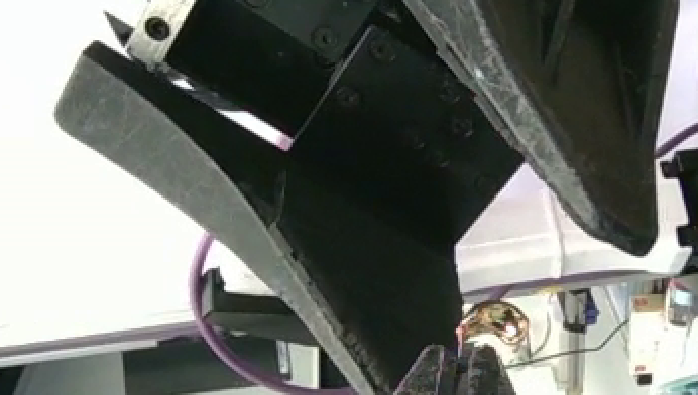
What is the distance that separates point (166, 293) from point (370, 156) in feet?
2.460

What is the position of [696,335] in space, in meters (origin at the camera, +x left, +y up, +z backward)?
(-0.396, -0.157, -0.941)

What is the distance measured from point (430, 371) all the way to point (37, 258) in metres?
0.866

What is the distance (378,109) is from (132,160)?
0.188 ft

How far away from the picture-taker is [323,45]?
20.9 cm

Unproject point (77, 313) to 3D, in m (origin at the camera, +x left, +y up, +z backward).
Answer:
(0.275, -0.122, -0.962)

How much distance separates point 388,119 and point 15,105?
70.2 cm

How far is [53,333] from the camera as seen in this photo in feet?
3.205

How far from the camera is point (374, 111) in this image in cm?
21.4

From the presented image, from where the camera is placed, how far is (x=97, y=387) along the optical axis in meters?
3.511

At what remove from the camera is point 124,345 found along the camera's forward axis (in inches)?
39.39

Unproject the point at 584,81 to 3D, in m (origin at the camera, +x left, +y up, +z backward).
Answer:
(-0.044, 0.022, -0.159)

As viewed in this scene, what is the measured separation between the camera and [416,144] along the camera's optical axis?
218 mm

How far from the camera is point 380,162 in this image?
0.725 feet

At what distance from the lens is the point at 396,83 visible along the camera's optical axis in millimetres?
211

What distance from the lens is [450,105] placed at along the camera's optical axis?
212 millimetres

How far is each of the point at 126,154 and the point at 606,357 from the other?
4.691ft

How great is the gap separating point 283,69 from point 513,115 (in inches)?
3.75
